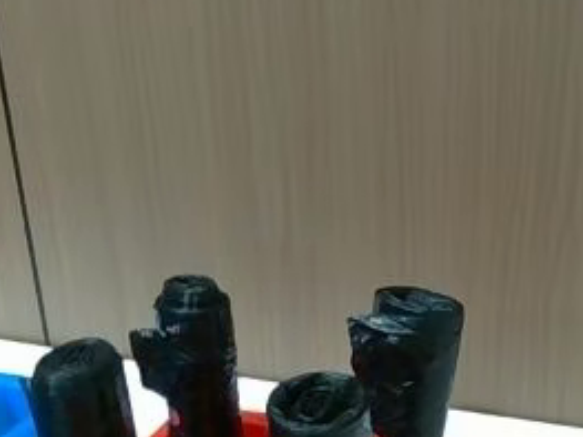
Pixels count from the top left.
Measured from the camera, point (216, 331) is 17.8 inches away.
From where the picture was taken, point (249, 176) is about 25.5 inches away.
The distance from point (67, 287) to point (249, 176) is 7.9 inches.
